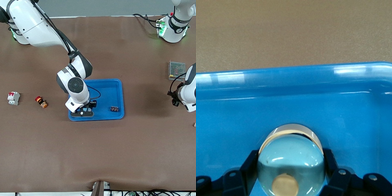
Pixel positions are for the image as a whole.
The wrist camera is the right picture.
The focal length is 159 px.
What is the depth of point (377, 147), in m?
0.148
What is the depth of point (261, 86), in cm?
11.7
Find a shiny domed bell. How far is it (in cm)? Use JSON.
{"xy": [293, 171], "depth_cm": 11.6}
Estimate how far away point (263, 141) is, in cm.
15.4
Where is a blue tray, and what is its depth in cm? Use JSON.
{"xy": [293, 75], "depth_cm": 11.3}
